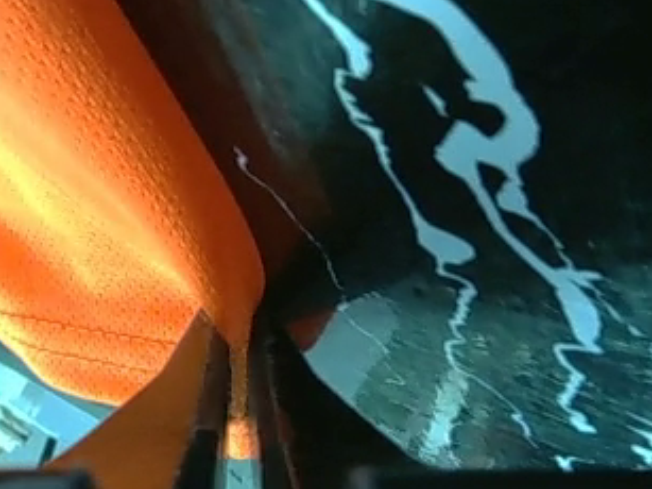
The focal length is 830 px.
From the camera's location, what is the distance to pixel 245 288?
121 millimetres

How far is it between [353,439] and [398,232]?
0.079 feet

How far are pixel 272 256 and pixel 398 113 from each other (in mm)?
50

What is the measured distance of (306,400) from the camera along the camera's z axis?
100mm

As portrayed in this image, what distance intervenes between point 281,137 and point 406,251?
0.068ft

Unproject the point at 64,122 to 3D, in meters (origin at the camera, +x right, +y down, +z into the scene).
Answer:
(-0.031, -0.015, 0.097)

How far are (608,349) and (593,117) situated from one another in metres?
0.038

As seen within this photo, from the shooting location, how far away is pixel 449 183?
0.084m

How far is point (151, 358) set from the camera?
0.506 ft

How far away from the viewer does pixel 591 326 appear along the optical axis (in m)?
0.093

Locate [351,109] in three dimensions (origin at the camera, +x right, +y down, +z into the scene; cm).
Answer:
(0.2, -1.3, 8.2)

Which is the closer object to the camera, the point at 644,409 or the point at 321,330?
the point at 644,409

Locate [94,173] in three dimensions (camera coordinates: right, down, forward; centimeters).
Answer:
(-3.0, -0.9, 10.4)

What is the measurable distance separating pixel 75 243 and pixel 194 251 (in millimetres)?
38

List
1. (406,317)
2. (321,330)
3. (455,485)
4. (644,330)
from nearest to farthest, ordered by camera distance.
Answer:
(455,485) → (644,330) → (406,317) → (321,330)

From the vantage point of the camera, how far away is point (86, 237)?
0.134 meters

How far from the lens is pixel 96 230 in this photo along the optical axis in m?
0.128

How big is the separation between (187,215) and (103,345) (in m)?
0.066

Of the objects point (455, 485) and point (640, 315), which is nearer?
point (455, 485)

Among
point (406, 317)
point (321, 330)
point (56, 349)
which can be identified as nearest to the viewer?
point (406, 317)

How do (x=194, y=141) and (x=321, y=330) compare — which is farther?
(x=321, y=330)

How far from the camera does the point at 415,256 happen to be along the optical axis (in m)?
0.101

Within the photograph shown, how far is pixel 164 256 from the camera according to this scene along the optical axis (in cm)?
11.6
